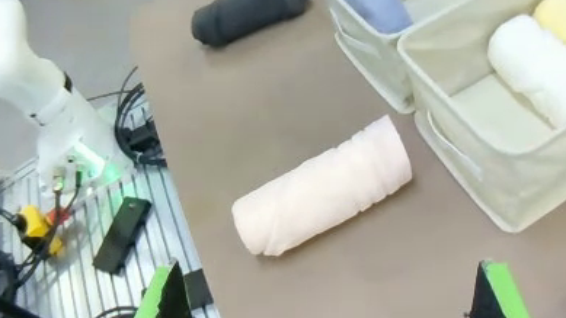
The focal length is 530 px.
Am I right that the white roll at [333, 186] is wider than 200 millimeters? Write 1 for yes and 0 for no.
0

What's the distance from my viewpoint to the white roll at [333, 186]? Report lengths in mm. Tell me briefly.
Roughly 592 millimeters from the viewpoint.

